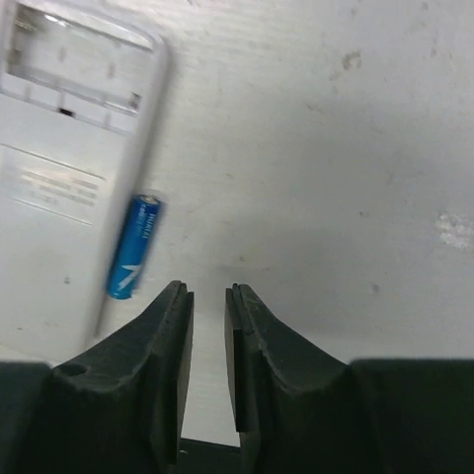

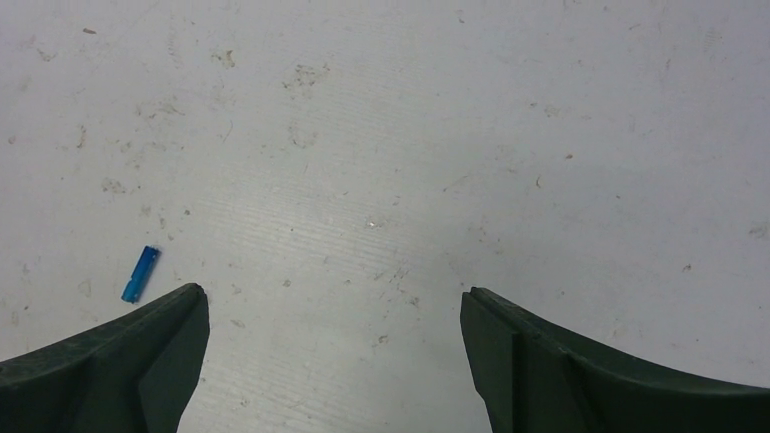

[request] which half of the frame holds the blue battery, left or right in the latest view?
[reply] left
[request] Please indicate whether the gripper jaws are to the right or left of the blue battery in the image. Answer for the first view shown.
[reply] right
